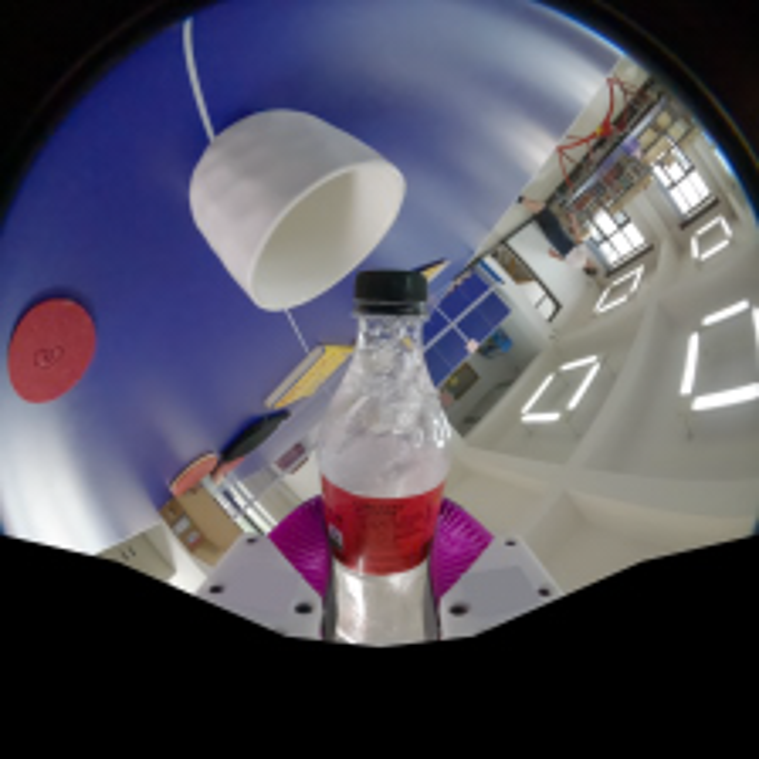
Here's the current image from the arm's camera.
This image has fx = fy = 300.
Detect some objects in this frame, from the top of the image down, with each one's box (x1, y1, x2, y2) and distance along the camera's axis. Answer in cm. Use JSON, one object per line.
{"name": "white cup", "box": [190, 112, 407, 312], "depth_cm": 11.1}
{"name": "red round coaster", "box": [169, 454, 220, 498], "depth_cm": 56.5}
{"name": "cardboard box", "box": [159, 485, 241, 566], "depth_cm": 61.9}

